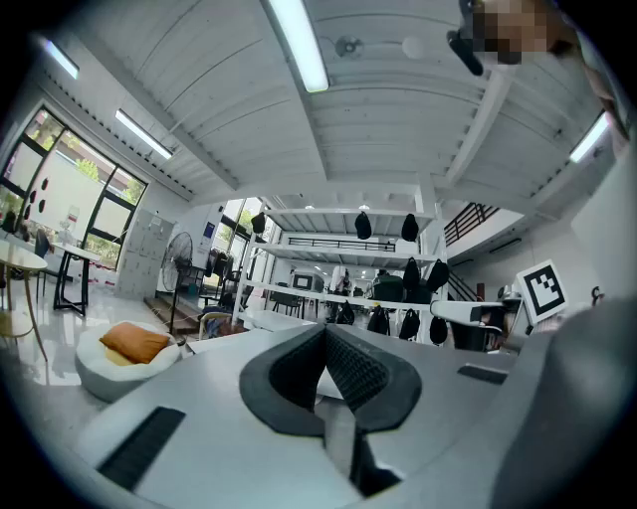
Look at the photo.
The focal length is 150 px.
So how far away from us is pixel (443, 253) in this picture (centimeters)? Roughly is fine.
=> ~115 cm
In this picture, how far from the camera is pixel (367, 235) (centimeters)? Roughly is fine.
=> ~132 cm
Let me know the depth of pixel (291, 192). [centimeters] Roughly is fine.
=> ~252 cm
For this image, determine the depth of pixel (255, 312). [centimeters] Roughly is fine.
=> ~164 cm
